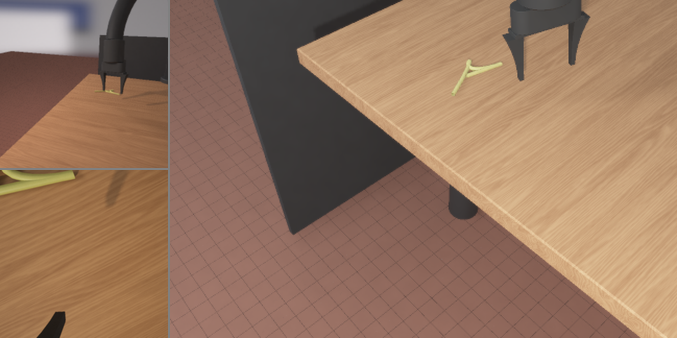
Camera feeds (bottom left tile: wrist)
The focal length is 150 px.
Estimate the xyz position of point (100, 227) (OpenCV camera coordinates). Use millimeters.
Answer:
(14, -23, 127)

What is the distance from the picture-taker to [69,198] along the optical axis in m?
0.120

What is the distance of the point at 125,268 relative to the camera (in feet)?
0.455

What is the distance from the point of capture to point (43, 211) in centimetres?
12.3

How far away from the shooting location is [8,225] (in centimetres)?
12.6

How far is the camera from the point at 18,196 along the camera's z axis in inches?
4.72

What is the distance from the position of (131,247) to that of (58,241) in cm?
6.7

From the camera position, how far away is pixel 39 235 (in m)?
0.128

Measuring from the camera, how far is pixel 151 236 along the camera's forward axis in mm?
130

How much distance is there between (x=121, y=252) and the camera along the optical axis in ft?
0.439

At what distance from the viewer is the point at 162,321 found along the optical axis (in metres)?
0.159

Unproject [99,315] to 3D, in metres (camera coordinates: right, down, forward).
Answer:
(0.016, 0.065, 0.153)

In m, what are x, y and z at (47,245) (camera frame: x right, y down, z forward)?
(-0.031, -0.007, 0.131)
